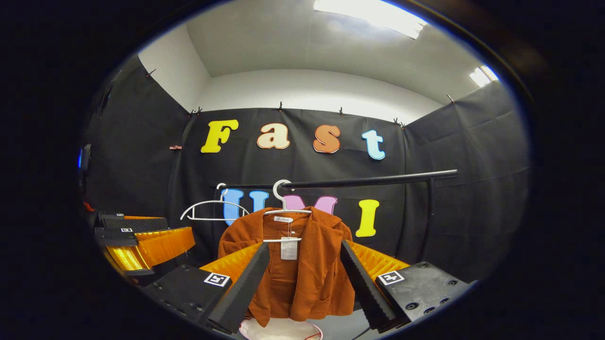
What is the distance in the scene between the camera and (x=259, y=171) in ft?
3.151

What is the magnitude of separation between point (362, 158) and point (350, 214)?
0.457 m

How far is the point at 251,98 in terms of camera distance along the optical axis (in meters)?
1.606

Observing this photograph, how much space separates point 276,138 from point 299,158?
0.239 metres

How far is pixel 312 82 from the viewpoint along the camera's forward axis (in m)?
1.736

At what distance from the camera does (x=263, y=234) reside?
0.397 metres

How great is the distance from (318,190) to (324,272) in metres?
0.632

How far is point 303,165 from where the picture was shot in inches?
39.23

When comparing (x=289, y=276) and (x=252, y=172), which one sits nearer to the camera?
(x=289, y=276)

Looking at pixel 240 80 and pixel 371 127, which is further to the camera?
pixel 240 80

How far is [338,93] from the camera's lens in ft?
5.526

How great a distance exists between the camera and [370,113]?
1.617 meters

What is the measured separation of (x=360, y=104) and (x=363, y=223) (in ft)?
5.307

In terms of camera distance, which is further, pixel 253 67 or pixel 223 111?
pixel 253 67

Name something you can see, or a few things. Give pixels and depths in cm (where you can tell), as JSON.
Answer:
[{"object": "jacket", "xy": [293, 264], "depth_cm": 38.3}, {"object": "empty white hanger", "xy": [212, 210]}]

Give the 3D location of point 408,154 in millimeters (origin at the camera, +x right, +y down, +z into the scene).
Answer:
(902, -190, 1058)

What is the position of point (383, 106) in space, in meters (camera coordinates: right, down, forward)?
(1.097, -1.056, 1.679)

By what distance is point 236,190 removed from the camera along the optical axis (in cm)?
89.2
